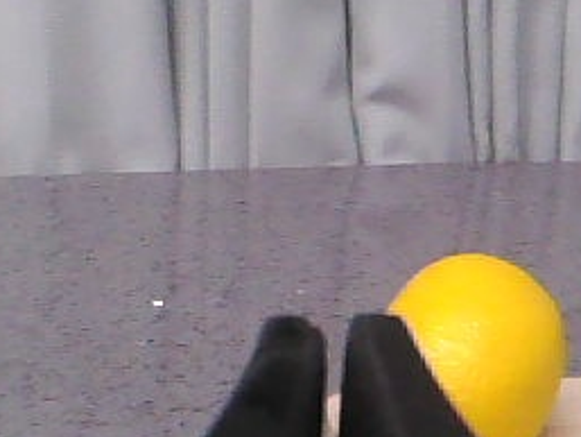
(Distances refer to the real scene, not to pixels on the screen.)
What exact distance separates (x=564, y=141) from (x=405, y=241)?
0.215 m

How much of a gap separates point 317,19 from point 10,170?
0.231 m

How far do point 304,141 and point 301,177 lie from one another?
3.1 centimetres

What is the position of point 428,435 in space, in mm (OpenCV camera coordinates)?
(11, 16, 88)

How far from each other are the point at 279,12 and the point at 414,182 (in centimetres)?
14.5

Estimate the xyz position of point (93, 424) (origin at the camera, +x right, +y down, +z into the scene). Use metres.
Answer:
(-0.079, 0.082, 0.472)

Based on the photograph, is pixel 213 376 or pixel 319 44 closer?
pixel 213 376

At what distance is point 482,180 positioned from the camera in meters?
0.752

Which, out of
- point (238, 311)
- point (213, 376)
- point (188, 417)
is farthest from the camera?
point (238, 311)

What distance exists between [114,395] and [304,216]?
224 millimetres

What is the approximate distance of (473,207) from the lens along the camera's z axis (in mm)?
707

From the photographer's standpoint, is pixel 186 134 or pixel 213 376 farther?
pixel 186 134

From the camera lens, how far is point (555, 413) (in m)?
0.442

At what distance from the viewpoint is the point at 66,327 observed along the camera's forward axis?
1.806 feet

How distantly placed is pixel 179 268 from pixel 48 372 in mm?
122

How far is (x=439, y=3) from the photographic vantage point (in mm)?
735

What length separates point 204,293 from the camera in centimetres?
58.7

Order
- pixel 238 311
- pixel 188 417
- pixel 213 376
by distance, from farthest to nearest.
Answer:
pixel 238 311 > pixel 213 376 > pixel 188 417

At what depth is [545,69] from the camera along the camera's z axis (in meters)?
0.782

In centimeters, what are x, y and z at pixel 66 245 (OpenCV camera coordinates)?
(-12.6, 1.4, 64.3)

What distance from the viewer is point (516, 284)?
1.311 ft

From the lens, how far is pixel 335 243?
2.136 feet
